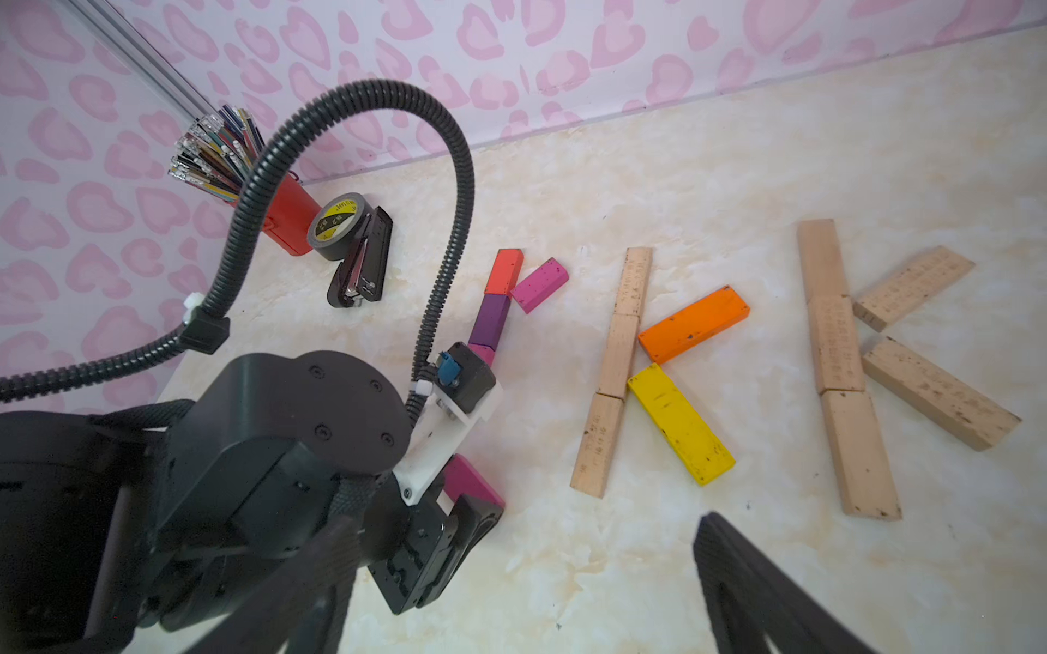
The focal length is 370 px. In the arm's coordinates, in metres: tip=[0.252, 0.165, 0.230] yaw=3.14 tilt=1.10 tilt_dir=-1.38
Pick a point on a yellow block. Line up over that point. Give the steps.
Yellow block: at (706, 459)
Where the gripper would land: (626, 576)
Error right in the picture ≈ 0.071 m
Error up in the picture ≈ 0.066 m
Picture right, in the arm's axes = (cos(yaw), sin(yaw)) = (cos(3.14), sin(3.14)) = (-1.000, 0.002)
Picture up, in the arm's axes = (-sin(yaw), cos(yaw)) = (-0.002, -1.000)
Move = error right × picture right + error up × picture up = 0.071 × (-1.000, 0.002) + 0.066 × (-0.002, -1.000) = (-0.071, -0.066) m
Target = tip + move = (0.252, 0.165) + (-0.071, -0.066) = (0.181, 0.099) m
Distance to move = √((-0.071)² + (-0.066)²) = 0.097 m
Lined up already (within 0.02 m)? 0.097 ≥ 0.02, so no
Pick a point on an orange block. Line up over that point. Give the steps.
Orange block: at (696, 323)
Where the gripper would land: (626, 576)
Error right in the picture ≈ 0.089 m
Error up in the picture ≈ 0.172 m
Picture right, in the arm's axes = (cos(yaw), sin(yaw)) = (cos(3.14), sin(3.14)) = (-1.000, 0.002)
Picture up, in the arm's axes = (-sin(yaw), cos(yaw)) = (-0.002, -1.000)
Move = error right × picture right + error up × picture up = 0.089 × (-1.000, 0.002) + 0.172 × (-0.002, -1.000) = (-0.089, -0.172) m
Target = tip + move = (0.252, 0.165) + (-0.089, -0.172) = (0.163, -0.007) m
Distance to move = √((-0.089)² + (-0.172)²) = 0.194 m
Lined up already (within 0.02 m)? 0.194 ≥ 0.02, so no
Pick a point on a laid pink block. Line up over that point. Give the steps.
Laid pink block: at (550, 276)
Where the gripper would land: (626, 576)
Error right in the picture ≈ -0.036 m
Error up in the picture ≈ 0.256 m
Picture right, in the arm's axes = (cos(yaw), sin(yaw)) = (cos(3.14), sin(3.14)) = (-1.000, 0.002)
Picture up, in the arm's axes = (-sin(yaw), cos(yaw)) = (-0.002, -1.000)
Move = error right × picture right + error up × picture up = -0.036 × (-1.000, 0.002) + 0.256 × (-0.002, -1.000) = (0.035, -0.256) m
Target = tip + move = (0.252, 0.165) + (0.035, -0.256) = (0.287, -0.091) m
Distance to move = √(0.035² + (-0.256)²) = 0.258 m
Lined up already (within 0.02 m)? 0.258 ≥ 0.02, so no
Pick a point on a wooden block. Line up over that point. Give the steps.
Wooden block: at (939, 396)
Where the gripper would land: (626, 576)
Error right in the picture ≈ 0.218 m
Error up in the picture ≈ 0.090 m
Picture right, in the arm's axes = (cos(yaw), sin(yaw)) = (cos(3.14), sin(3.14)) = (-1.000, 0.002)
Picture up, in the arm's axes = (-sin(yaw), cos(yaw)) = (-0.002, -1.000)
Move = error right × picture right + error up × picture up = 0.218 × (-1.000, 0.002) + 0.090 × (-0.002, -1.000) = (-0.218, -0.090) m
Target = tip + move = (0.252, 0.165) + (-0.218, -0.090) = (0.034, 0.075) m
Distance to move = √((-0.218)² + (-0.090)²) = 0.236 m
Lined up already (within 0.02 m)? 0.236 ≥ 0.02, so no
